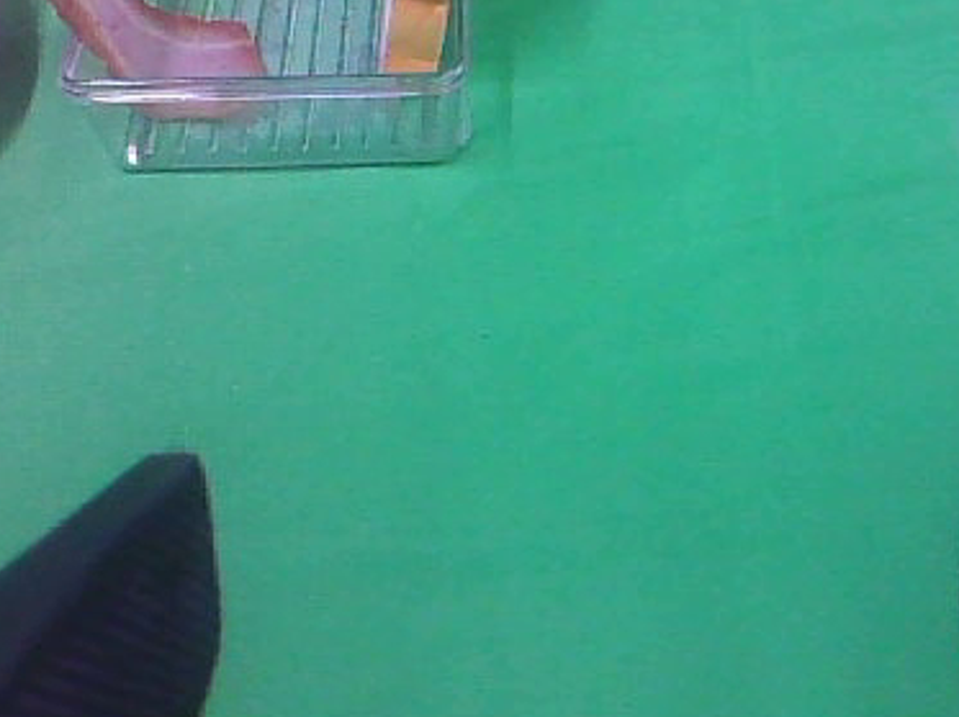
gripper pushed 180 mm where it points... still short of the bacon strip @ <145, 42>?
yes
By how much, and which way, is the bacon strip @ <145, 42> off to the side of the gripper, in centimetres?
14.9 cm left
